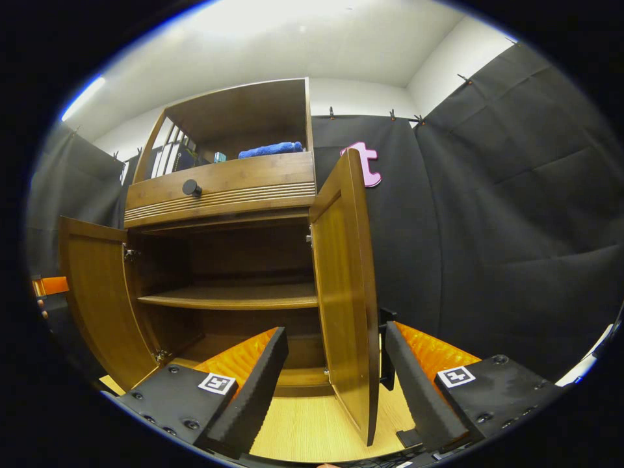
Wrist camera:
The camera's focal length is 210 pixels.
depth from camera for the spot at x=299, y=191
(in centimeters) 46.5 cm
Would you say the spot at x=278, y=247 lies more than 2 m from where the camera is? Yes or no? no
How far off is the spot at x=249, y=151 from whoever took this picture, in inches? 21.0 in
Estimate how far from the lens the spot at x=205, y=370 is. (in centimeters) 7.5 cm
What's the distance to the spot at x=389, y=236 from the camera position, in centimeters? 100.3 cm
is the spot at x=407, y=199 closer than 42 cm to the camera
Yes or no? no
